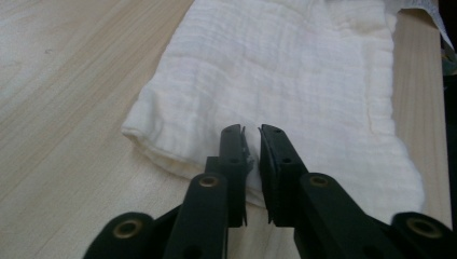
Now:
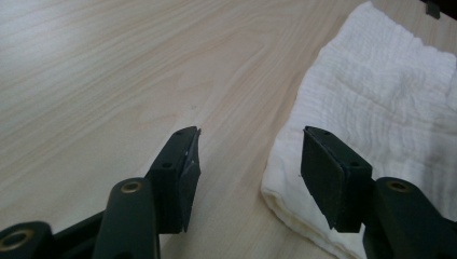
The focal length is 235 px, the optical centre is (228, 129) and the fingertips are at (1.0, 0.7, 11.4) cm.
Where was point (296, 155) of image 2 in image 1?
[173, 85]
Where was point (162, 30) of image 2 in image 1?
out of view
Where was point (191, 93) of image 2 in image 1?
[47, 35]
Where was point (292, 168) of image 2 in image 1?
[168, 101]
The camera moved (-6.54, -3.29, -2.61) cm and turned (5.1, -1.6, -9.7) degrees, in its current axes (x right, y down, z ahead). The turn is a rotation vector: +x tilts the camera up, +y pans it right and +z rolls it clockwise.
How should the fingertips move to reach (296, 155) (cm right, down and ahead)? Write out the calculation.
Match in image 1: (173, 85)
Lens distortion: small
With the camera's turn undone = (173, 85) rotated by (-5.1, 1.6, 9.7) degrees = (187, 99)
Parallax in x = 187 − 296 = -109 px
Pixels from centre = 187 − 228 = -41 px
Depth = (focal length × move right − pixels from centre × move ahead) / parallax = (235 × (-6.54) − (-41) × (-2.61)) / (-109) = (-1536.9 − 107.01) / (-109) = -1643.91 / (-109) = 15.1 cm
Right of the camera = (x − centre x) × depth / focal length = (296 − 228) × 15.1 / 235 = 4.4 cm
Down from the camera = (y − centre y) × depth / focal length = (155 − 129) × 15.1 / 235 = 1.7 cm
From the fingertips = (right, down, depth) − fingertips = (4.4, 1.7, 15.1) − (1.0, 0.7, 11.4) = (3.4, 1.0, 3.7) cm
Would the fingertips close on that exact spot? no
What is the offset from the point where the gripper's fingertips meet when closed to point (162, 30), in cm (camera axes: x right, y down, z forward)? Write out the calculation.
Match in image 1: out of view, so can't triangulate
Estimated depth ≈ 19.6 cm
Right of the camera = (x − centre x) × depth / focal length = (162 − 228) × 19.6 / 235 = -5.5 cm
Down from the camera = (y − centre y) × depth / focal length = (30 − 129) × 19.6 / 235 = -8.3 cm
From the fingertips = (right, down, depth) − fingertips = (-5.5, -8.3, 19.6) − (1.0, 0.7, 11.4) = (-6.5, -9.0, 8.2) cm
Would the fingertips close on that exact spot? no
